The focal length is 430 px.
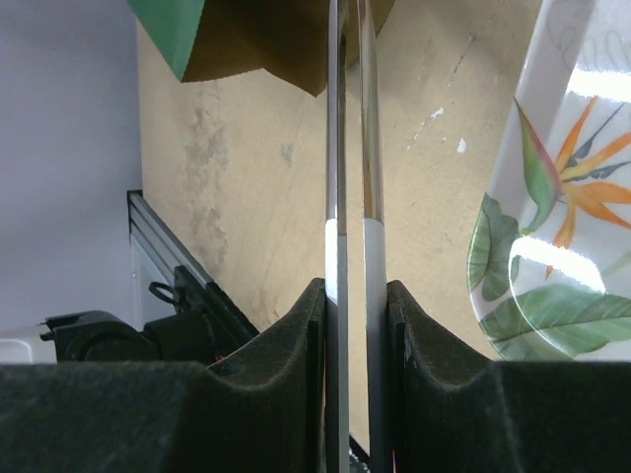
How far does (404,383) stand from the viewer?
0.253ft

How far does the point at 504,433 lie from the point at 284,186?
12.00 inches

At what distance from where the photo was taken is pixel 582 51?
14.6cm

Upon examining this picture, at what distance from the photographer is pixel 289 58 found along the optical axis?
22.2 cm

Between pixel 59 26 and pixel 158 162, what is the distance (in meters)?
0.189

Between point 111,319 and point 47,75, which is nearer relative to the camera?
point 111,319

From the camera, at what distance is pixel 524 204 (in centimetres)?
17.3

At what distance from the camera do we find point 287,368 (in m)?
0.072

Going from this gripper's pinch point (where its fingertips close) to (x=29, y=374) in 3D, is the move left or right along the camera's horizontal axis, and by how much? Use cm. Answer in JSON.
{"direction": "left", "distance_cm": 3.8}

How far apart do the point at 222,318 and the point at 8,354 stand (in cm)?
17.2

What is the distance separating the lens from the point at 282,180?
0.330 metres

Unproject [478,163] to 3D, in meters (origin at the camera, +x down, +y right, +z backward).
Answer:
(-0.034, 0.076, -0.192)

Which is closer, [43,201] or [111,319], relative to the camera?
[111,319]

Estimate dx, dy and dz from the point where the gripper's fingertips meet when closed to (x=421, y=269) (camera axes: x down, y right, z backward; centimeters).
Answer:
(0.1, 4.4, -8.3)

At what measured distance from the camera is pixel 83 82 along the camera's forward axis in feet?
1.880

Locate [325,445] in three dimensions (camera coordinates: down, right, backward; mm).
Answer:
(51, 3, -102)

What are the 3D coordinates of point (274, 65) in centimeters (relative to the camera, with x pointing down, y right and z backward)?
(-8.6, -2.0, -21.8)

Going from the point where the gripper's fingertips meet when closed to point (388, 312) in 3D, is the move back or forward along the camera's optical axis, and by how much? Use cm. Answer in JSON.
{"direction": "back", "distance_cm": 3.6}

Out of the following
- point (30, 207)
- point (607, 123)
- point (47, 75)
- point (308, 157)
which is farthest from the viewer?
point (30, 207)

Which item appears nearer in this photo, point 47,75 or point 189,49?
point 189,49

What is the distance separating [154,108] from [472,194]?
0.446 m

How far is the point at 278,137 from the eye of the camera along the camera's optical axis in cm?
32.5

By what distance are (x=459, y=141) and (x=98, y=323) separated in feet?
1.164

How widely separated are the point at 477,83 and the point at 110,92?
1.796ft

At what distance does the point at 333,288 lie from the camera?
11.8 cm

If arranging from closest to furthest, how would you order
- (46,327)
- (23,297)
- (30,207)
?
1. (46,327)
2. (30,207)
3. (23,297)

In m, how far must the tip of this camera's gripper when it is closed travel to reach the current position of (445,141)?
0.099
